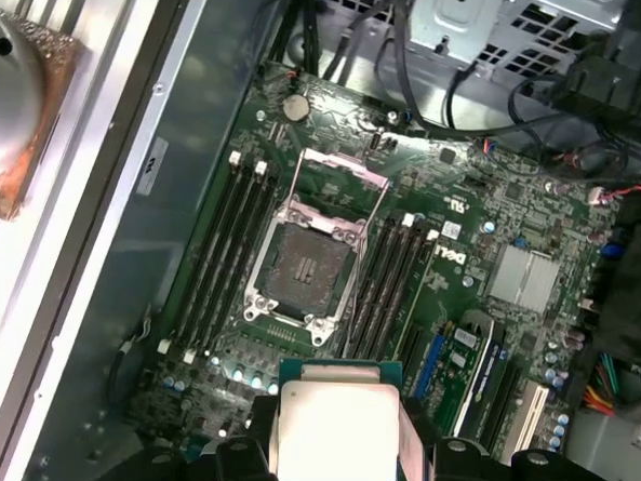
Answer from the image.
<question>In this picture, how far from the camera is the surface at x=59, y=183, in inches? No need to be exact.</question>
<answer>14 in</answer>
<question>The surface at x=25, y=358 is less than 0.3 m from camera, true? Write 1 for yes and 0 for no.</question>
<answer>1</answer>
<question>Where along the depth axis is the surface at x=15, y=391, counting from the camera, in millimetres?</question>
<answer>174 mm</answer>
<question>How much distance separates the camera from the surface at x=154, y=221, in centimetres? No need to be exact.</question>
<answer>25 cm</answer>
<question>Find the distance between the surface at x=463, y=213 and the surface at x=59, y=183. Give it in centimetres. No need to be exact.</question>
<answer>33 cm</answer>
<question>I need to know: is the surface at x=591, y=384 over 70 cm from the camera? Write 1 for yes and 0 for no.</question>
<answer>0</answer>
